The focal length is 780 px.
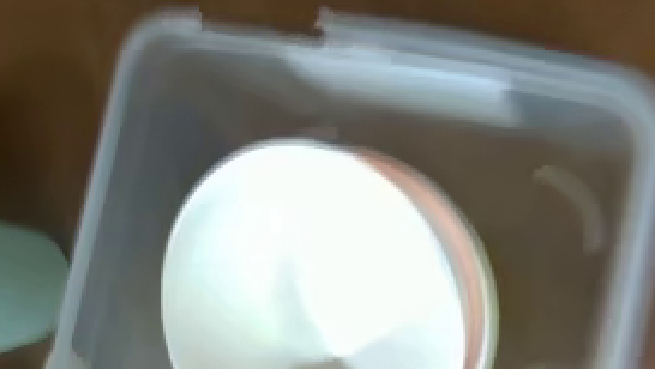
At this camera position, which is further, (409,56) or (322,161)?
(322,161)

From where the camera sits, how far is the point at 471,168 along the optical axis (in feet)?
1.08

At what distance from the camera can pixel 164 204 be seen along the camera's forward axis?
1.078ft

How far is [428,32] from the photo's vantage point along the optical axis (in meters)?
0.34

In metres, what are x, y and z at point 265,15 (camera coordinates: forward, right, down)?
(0.376, -0.030, -0.082)

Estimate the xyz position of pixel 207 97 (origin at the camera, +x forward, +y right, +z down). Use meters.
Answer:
(0.333, -0.052, -0.038)

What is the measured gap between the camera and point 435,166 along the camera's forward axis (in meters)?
0.33

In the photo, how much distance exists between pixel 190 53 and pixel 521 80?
0.12m

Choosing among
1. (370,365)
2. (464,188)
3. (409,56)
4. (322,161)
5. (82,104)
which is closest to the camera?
(409,56)

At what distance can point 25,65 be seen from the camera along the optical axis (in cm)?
43.4

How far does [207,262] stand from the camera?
1.014ft

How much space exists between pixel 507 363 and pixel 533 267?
0.04 meters

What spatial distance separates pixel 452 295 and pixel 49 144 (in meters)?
0.26

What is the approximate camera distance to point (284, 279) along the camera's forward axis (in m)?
0.33

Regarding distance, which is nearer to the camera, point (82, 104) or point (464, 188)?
point (464, 188)

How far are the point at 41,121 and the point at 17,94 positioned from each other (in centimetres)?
2.5

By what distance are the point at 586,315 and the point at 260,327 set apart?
0.13m

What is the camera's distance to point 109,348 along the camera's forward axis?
1.289ft

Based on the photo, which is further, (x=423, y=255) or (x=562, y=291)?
(x=562, y=291)

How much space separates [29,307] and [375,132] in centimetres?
19.2

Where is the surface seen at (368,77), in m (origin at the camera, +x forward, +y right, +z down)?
(0.294, 0.015, -0.040)

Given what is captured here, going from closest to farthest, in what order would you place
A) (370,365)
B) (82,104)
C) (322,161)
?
(322,161), (370,365), (82,104)

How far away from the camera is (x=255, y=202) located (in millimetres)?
302
